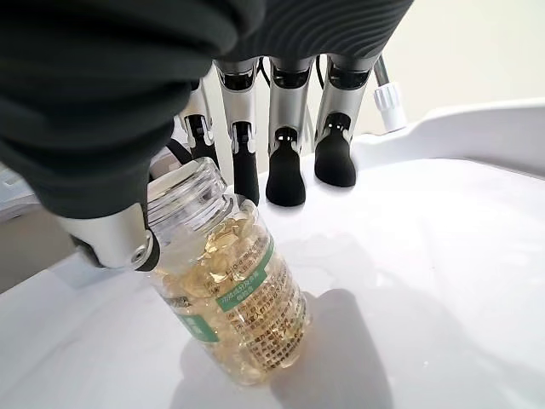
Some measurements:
| depth order the spot at x=59, y=108 vs the capsule bottle at pixel x=234, y=294 - farther | The capsule bottle at pixel x=234, y=294. |
| the spot at x=247, y=310 depth (from camera) | 0.090 m. |
| depth to the spot at x=207, y=207 | 0.083 m. |
| sensor-to-spot at x=59, y=165 distance | 0.037 m. |
